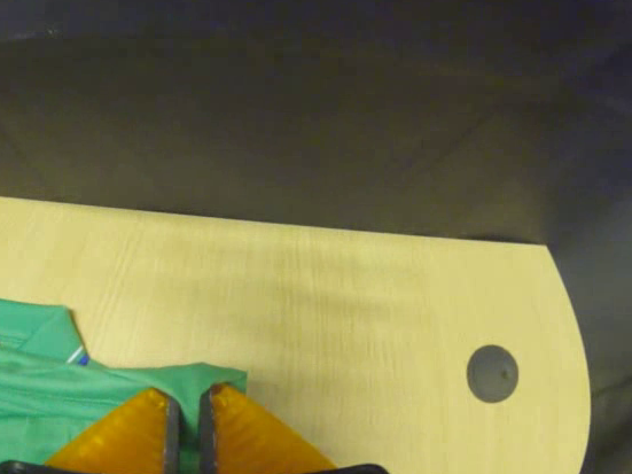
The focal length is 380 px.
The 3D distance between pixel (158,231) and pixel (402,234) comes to 0.21 metres.
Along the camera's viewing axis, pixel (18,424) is 0.13 metres out.
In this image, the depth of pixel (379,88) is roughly 0.18 metres.
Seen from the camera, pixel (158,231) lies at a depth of 0.27 metres.
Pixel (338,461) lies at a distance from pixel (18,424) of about 0.19 metres.
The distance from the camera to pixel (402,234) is 0.33 metres.
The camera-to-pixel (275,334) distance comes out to 0.24 metres.
